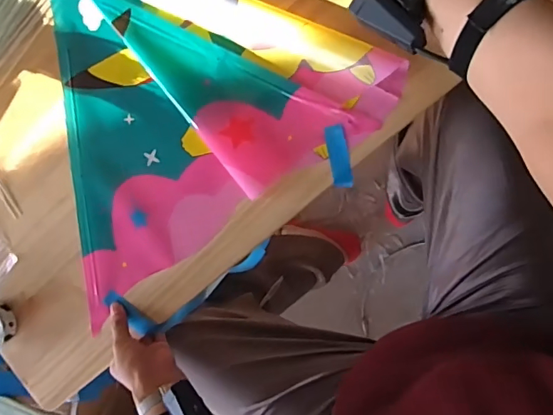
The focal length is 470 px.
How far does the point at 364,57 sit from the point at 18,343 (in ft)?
2.103

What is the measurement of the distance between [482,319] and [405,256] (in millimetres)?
609

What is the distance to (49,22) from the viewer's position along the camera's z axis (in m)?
0.667

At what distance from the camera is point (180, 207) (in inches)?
25.50

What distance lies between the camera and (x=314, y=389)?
2.103 ft

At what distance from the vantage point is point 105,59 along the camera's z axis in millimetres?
651

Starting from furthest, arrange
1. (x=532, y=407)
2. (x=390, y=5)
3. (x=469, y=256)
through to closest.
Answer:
(x=469, y=256), (x=390, y=5), (x=532, y=407)

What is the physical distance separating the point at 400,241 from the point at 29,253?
78.8 centimetres

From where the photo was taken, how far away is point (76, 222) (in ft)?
2.265

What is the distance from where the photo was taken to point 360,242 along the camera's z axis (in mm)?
1138

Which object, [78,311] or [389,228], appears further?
[389,228]

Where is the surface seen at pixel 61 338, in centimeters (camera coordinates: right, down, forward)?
(-31.5, 19.3, 71.6)

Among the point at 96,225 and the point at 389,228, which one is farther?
the point at 389,228

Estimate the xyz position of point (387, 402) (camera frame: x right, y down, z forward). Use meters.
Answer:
(0.091, 0.159, 0.381)

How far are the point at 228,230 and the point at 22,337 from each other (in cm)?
36.6

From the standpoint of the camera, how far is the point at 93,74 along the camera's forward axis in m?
0.657

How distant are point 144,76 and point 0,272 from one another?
35.5cm

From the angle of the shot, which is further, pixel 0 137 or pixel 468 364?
pixel 0 137

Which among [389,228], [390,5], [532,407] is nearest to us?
[532,407]

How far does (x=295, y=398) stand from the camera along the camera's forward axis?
64.3cm

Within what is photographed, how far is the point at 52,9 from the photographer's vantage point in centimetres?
66.3

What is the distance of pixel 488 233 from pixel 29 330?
2.180ft

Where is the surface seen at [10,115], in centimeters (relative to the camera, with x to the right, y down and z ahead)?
(-37.5, -13.0, 69.4)
